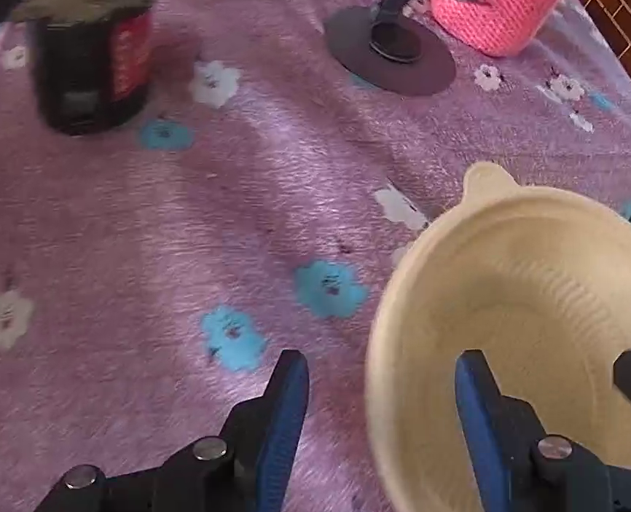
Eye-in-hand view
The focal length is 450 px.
[request] Tell me if the dark jar @ column 93, row 60 is farther away than the point at column 578, row 8.
[reply] No.
[request] Does the gap between the lens and the point at column 342, row 89 exceed 9 centimetres?
[reply] Yes.
[request] What is the Euclidean distance between the point at column 407, row 282 and the dark jar @ column 93, row 60?
[reply] 14.1 centimetres.
[request] Tell me how far into the scene the point at column 267, row 354 sits, measured from the camera.
[reply] 15.3 centimetres.
[request] What distance is there between the point at column 578, row 8 and the point at column 295, row 73?
[reply] 33.6 centimetres.
[request] Judging by depth only, is the point at column 500, row 26 nearer to the viewer than the point at column 407, row 282?
[reply] No.
[request] quick q: the point at column 557, row 271 under 30 centimetres from the cam?
[reply] Yes.
[request] How far would I have to move to get from the point at column 557, row 271 to the point at column 267, row 354 in a straight line?
[reply] 12.0 centimetres.
